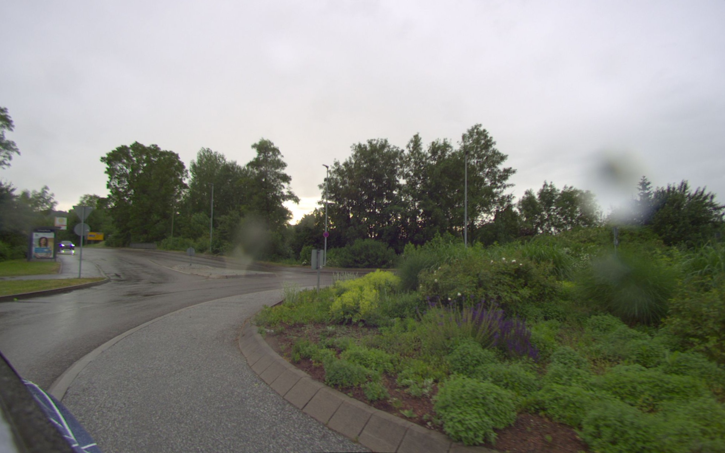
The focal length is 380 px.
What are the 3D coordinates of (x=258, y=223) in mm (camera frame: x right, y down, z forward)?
(-9602, -166, 36615)

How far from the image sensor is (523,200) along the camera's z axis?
4165 centimetres

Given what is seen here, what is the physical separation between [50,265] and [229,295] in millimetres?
22155

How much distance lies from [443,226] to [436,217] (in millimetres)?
1211

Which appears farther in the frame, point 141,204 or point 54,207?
point 141,204

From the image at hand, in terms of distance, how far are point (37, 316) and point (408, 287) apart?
863cm

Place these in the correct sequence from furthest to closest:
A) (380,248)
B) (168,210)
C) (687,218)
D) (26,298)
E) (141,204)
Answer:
(168,210) > (141,204) > (687,218) > (380,248) > (26,298)

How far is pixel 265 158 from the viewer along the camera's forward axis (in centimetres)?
3831

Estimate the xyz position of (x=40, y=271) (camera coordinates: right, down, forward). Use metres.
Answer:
(-19.34, 2.77, 23.00)

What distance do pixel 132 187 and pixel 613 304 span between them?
77.1m

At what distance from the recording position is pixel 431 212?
29761mm

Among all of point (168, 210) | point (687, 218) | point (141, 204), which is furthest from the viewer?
point (168, 210)

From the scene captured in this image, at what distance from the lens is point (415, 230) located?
30576 mm

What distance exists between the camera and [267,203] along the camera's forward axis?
3687 cm

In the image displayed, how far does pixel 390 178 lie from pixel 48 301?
79.5ft

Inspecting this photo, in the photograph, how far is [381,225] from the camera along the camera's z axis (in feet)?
104

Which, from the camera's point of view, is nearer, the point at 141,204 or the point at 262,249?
the point at 262,249

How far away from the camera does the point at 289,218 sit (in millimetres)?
40385

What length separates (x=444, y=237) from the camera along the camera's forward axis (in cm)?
3054

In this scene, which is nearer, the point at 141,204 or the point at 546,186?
the point at 546,186

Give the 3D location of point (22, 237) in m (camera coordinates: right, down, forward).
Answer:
(-29.17, 1.04, 32.81)

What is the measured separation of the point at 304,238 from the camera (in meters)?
37.3

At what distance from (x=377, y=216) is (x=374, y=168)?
4.10m
